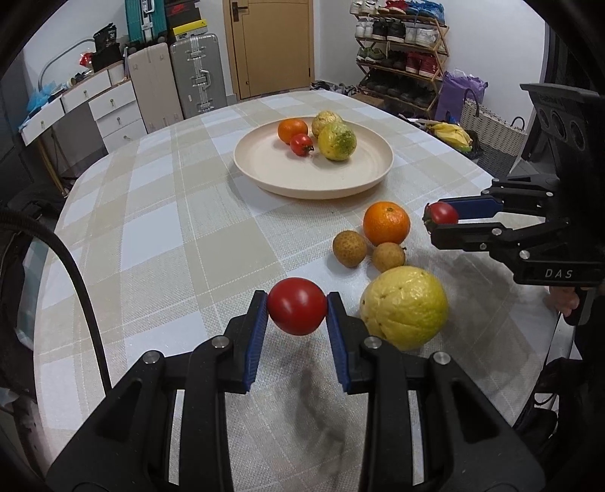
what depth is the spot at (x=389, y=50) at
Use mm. 1473mm.
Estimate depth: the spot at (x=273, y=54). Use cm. 242.2cm or so.
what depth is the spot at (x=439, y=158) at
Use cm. Maybe 36.5cm.
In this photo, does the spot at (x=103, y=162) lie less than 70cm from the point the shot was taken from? yes
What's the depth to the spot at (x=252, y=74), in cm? It's roughly 250.4cm from the lens.
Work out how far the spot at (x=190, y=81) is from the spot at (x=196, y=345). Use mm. My estimate is 2073mm.
